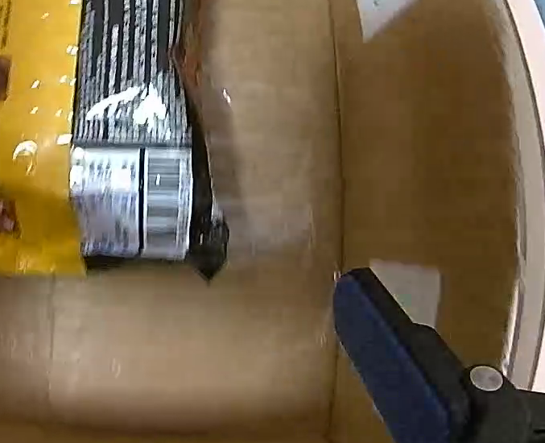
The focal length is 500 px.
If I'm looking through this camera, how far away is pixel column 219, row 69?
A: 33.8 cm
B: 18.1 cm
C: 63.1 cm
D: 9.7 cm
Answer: B
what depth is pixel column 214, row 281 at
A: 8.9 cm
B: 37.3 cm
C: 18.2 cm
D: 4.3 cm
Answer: C
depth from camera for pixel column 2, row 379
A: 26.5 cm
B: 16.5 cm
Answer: B
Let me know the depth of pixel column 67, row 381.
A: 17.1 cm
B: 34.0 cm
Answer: A
